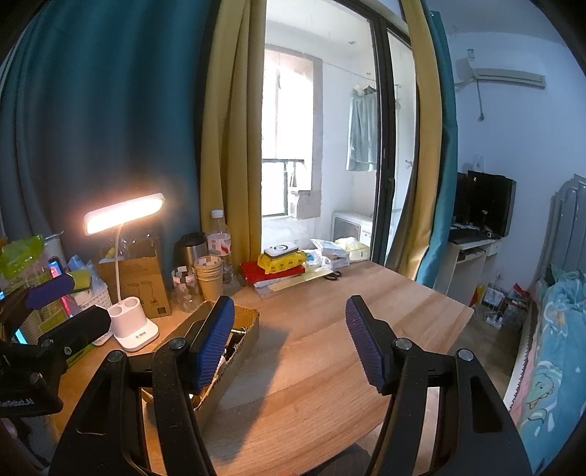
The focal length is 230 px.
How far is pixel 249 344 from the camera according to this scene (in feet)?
1.300

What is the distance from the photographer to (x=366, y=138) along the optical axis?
1817mm

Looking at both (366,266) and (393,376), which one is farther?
(366,266)

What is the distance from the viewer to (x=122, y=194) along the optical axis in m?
0.459

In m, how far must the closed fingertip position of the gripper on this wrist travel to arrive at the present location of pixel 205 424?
0.291

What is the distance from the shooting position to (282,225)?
2504mm

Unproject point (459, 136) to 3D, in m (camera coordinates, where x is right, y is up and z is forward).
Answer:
(1.497, 0.907, 1.411)

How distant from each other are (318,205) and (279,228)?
0.541m

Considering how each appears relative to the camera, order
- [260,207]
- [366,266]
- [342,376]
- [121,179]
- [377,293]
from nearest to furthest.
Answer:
1. [342,376]
2. [121,179]
3. [377,293]
4. [260,207]
5. [366,266]

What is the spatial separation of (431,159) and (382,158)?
27.5 cm

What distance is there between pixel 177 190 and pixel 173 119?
0.635 ft

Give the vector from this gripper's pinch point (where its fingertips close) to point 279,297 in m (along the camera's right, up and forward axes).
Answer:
(-0.029, -0.120, 0.469)

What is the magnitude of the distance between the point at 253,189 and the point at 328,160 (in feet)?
6.625

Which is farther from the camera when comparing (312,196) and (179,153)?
(312,196)

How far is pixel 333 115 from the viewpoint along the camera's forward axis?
2141 mm

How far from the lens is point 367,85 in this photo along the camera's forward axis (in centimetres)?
171.7

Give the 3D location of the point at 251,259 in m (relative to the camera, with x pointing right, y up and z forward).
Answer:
(-0.124, -0.065, 0.732)

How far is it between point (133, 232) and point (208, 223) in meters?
0.216

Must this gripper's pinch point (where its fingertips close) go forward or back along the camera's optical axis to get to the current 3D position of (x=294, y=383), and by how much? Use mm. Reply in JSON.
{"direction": "forward", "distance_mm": 203}

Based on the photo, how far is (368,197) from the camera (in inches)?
102.47

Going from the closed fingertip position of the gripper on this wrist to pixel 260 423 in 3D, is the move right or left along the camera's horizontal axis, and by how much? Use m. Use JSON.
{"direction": "left", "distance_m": 0.044}

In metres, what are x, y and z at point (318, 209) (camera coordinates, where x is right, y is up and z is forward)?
(0.341, 0.349, 2.609)

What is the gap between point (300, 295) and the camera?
1.987ft

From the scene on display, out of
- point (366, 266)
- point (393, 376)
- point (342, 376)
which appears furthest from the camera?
point (366, 266)

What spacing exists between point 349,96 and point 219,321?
2398 mm

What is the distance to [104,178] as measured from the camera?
0.432 m

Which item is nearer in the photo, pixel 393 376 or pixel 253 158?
pixel 393 376
